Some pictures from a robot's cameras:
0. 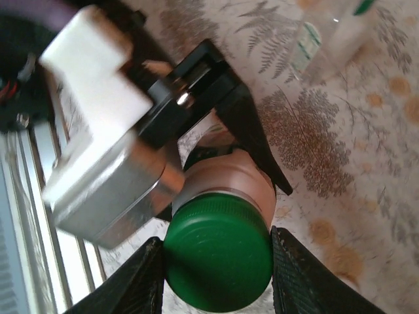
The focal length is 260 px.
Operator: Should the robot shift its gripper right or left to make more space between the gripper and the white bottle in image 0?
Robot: left
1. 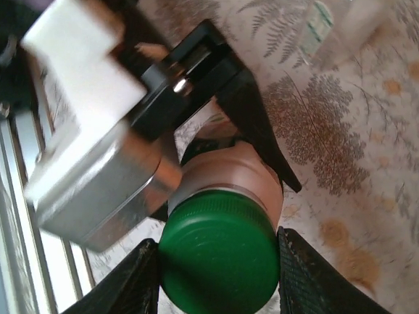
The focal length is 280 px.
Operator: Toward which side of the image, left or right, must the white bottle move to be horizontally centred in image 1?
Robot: left
